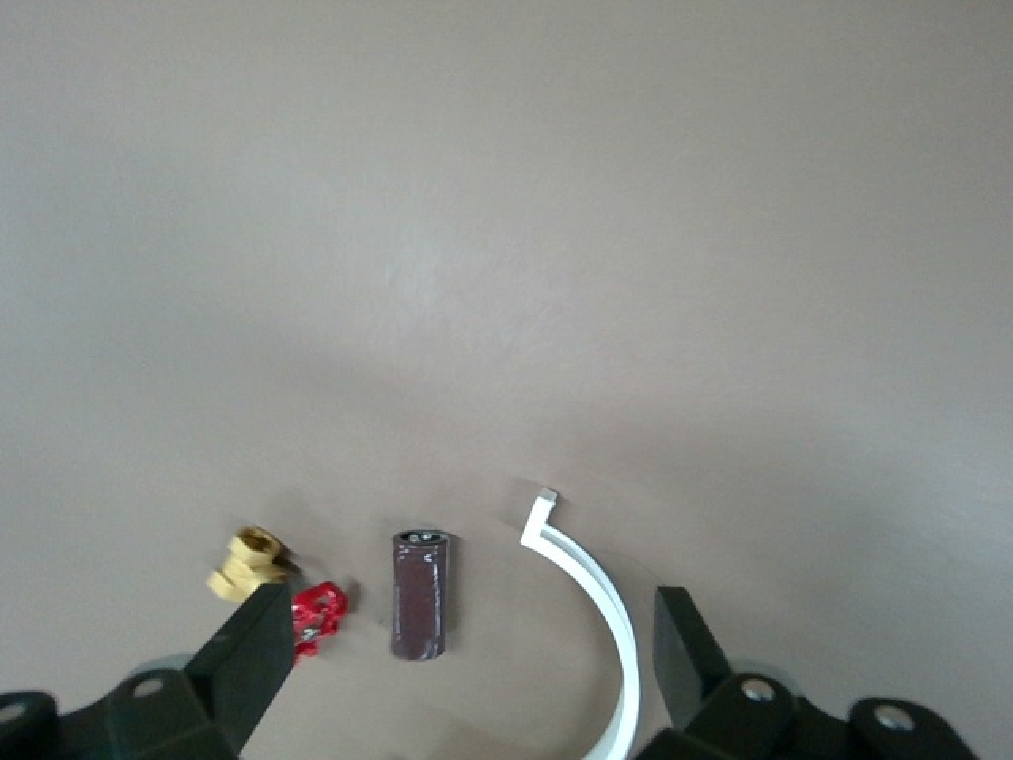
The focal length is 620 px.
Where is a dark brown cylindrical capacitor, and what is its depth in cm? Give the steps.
Pixel: (420, 592)
Opposite edges: (420, 659), (422, 531)
Size in pixels = √((422 − 420)² + (659 − 531)²) = 128 px
Actual size ≈ 6.3 cm
Distance = focal length × actual size ÷ size in pixels = 620 × 6.3 ÷ 128 = 30.5 cm
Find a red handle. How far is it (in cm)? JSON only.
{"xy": [322, 607], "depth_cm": 31.5}
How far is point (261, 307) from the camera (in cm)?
34.2
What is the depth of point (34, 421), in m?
0.369
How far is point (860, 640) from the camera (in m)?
0.296
